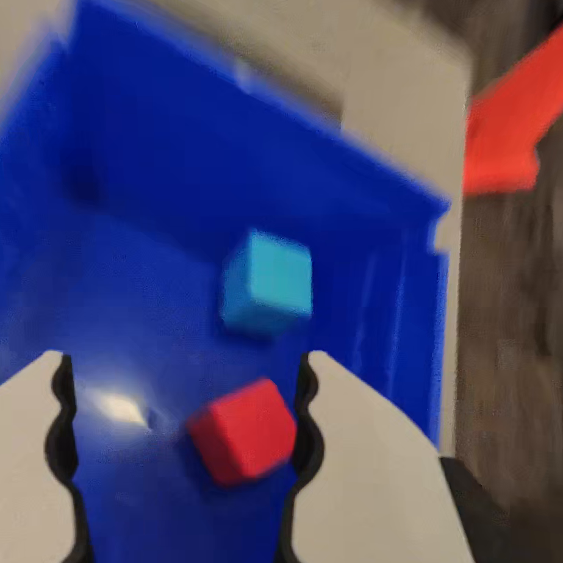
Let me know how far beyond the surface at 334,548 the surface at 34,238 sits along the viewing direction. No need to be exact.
Roughly 20 cm farther from the camera.
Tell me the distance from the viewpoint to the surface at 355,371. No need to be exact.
Estimated at 29 cm.
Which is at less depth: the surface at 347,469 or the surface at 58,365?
It looks like the surface at 347,469 is nearer.
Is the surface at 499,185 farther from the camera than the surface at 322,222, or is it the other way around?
The surface at 499,185 is the more distant one.
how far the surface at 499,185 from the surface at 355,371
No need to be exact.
Just about 178 cm.
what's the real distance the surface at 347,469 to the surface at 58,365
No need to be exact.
roughly 7 cm
